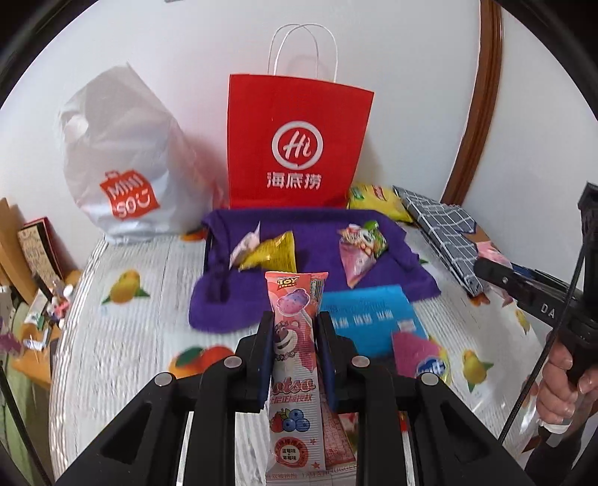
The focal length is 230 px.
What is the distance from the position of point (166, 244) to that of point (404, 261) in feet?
1.350

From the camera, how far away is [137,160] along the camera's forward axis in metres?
0.241

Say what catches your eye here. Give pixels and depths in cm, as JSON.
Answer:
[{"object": "yellow triangular packet", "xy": [271, 254], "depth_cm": 30.9}, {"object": "red Haidilao paper bag", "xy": [297, 141], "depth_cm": 33.7}, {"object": "pink cone packet", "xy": [357, 261], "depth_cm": 33.3}, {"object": "white Miniso plastic bag", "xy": [123, 160], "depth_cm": 22.9}, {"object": "small white-pink wrapper", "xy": [245, 246], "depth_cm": 31.5}, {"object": "blue tissue pack", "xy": [368, 318], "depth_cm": 23.1}]

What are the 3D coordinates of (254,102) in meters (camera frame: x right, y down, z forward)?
(-0.059, -0.231, 0.277)

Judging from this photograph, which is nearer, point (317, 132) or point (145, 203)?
point (145, 203)

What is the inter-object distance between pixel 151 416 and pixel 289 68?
0.514m

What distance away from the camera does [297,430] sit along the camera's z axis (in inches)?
2.80

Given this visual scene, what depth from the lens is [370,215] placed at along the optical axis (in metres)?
0.451

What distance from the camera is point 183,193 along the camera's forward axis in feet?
1.065

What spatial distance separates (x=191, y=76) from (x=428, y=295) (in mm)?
589

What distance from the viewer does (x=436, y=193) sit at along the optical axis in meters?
0.639

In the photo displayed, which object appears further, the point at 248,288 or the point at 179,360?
the point at 248,288

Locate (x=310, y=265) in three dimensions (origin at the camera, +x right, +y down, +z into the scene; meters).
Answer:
(0.025, 0.009, 0.362)

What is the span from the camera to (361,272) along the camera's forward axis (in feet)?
1.112

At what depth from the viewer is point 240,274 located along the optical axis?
32.8 cm

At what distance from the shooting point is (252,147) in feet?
1.082

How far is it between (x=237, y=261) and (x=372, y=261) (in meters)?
0.203
